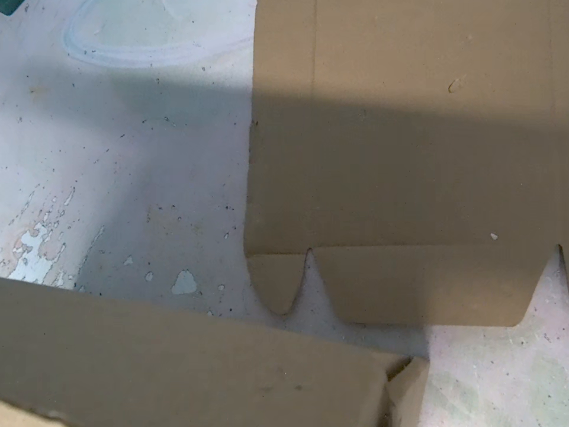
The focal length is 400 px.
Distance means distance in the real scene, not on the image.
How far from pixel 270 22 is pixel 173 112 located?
0.338ft

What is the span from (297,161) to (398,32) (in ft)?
0.37

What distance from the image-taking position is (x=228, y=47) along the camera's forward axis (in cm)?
34.7

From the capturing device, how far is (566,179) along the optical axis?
0.23 m

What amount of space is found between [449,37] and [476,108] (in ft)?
0.17

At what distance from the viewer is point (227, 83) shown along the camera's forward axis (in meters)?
0.34

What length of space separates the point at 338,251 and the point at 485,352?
0.11 m

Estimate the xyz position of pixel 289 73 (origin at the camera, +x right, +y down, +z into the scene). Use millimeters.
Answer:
(8, -98, 317)

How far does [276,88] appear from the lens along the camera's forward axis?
319 mm

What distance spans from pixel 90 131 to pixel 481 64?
1.056 feet

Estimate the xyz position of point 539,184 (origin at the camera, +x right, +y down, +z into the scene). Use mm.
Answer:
(160, -17, 231)

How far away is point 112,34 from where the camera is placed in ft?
1.30

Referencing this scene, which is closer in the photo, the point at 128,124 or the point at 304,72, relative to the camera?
the point at 304,72

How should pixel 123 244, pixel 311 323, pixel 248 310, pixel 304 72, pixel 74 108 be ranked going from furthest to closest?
1. pixel 74 108
2. pixel 123 244
3. pixel 304 72
4. pixel 248 310
5. pixel 311 323

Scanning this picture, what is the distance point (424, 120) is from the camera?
268mm

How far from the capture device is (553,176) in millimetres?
229

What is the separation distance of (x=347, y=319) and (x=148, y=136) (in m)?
0.22

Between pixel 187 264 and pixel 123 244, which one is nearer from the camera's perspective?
pixel 187 264

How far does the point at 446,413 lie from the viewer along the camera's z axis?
0.743 feet

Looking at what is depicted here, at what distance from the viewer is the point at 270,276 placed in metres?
0.29

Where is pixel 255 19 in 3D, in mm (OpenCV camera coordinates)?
(-19, -142, 340)

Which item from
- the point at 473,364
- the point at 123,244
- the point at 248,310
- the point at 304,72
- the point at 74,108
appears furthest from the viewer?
the point at 74,108
